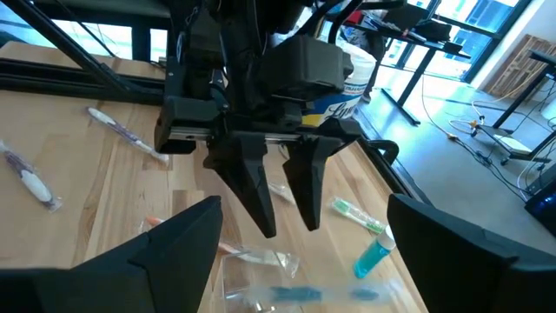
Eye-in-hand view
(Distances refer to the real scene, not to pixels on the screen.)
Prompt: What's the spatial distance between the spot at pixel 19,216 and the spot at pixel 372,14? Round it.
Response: approximately 2.8 meters

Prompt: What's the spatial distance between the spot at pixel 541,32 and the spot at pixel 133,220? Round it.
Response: approximately 5.6 meters

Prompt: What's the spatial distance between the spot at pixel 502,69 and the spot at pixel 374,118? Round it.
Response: approximately 3.1 meters

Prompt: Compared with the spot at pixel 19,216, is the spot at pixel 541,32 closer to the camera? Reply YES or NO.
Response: NO

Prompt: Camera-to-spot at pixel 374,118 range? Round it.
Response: approximately 2.9 meters

